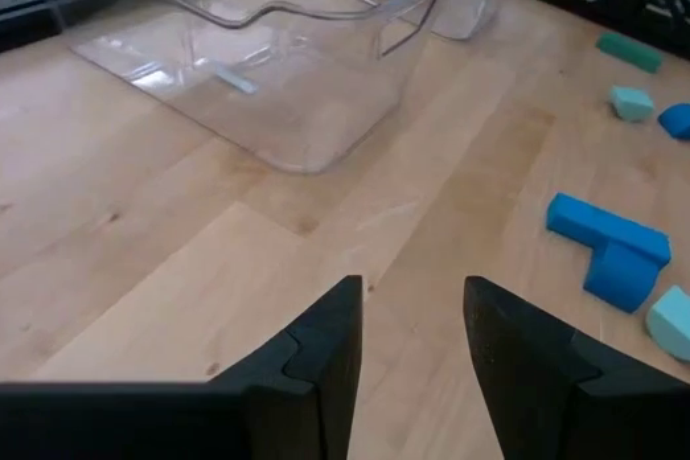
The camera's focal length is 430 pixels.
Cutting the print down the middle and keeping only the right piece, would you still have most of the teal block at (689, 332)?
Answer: yes
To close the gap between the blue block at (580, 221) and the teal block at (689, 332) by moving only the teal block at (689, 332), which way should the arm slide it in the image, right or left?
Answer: left
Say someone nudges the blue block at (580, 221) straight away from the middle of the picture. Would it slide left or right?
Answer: right
